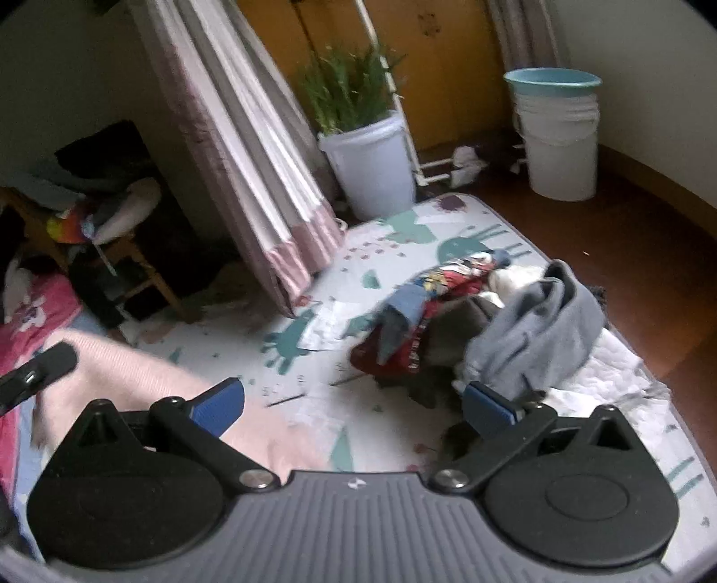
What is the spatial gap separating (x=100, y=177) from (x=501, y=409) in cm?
166.2

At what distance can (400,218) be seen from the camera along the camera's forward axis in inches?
47.72

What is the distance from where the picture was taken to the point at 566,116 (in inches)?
30.38

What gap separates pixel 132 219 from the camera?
926mm

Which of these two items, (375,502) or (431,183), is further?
(431,183)

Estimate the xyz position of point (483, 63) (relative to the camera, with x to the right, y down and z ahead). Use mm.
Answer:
(588, -1110, 1146)

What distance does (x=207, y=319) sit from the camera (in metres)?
1.143

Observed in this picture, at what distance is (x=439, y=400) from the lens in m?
0.529

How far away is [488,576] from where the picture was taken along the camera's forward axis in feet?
0.106

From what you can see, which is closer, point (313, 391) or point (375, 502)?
point (375, 502)

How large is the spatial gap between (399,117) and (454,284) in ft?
2.698

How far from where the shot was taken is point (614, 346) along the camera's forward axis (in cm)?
48.9

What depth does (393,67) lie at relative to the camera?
1.030 m

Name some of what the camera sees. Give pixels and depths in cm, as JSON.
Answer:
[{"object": "green plant", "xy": [347, 97], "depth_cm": 112.7}, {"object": "wooden floor", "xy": [627, 225], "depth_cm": 79.5}, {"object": "mat", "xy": [403, 232], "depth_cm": 113.6}, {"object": "grey garment", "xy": [543, 332], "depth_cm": 41.7}, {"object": "striped curtain", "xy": [250, 148], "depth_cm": 72.2}]

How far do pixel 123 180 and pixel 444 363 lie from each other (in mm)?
1375

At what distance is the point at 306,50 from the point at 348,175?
2.004 feet

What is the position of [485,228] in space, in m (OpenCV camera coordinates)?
(0.421, -0.250, 1.003)
